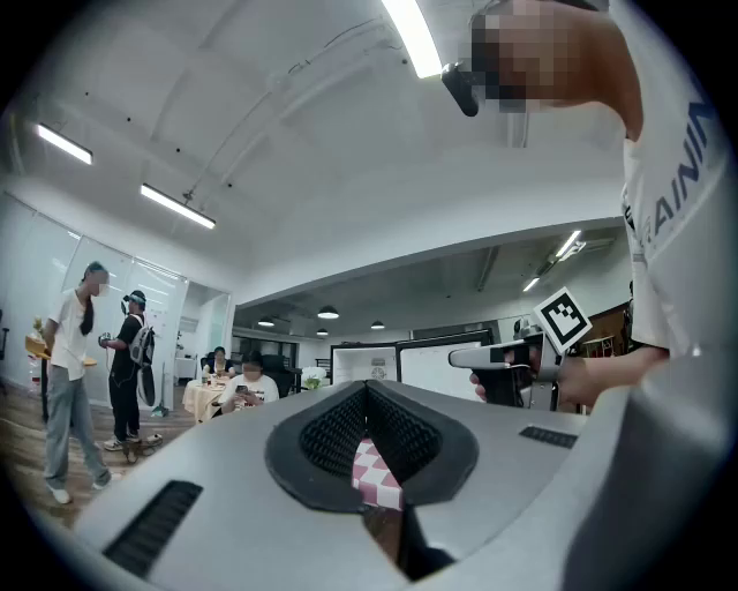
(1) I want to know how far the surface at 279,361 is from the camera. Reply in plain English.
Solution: Depth: 1.58 m.
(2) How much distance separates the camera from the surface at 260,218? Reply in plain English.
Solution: The surface at 260,218 sits about 3.09 m away.
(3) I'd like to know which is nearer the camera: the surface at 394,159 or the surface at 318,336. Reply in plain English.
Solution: I'd say the surface at 394,159.
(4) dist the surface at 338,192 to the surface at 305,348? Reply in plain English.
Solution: Looks like 4.11 m.
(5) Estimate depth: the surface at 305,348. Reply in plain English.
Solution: Somewhere near 4.80 m.
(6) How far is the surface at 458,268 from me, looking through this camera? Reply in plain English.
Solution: Estimated at 3.74 m.
